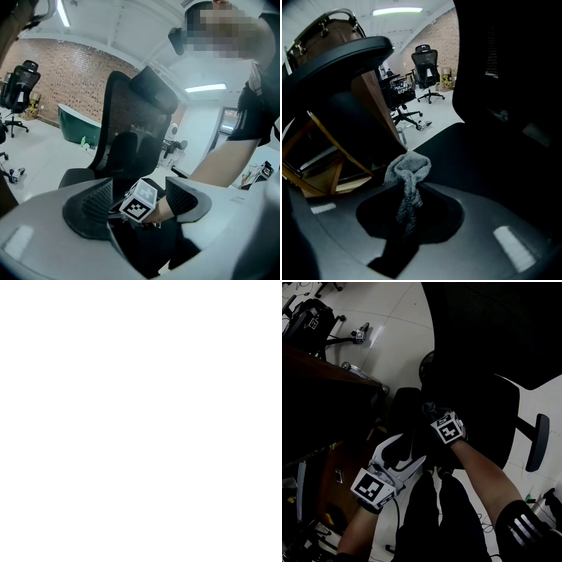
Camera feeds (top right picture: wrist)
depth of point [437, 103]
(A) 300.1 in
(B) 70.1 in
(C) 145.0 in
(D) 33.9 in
B
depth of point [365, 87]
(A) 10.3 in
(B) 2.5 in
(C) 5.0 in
A
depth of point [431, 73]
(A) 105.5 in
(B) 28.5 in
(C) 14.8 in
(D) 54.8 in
D
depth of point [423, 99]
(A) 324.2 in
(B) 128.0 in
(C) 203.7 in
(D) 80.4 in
D
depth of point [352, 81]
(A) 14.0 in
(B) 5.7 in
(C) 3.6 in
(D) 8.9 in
D
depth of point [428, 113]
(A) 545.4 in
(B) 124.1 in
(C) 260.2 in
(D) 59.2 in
D
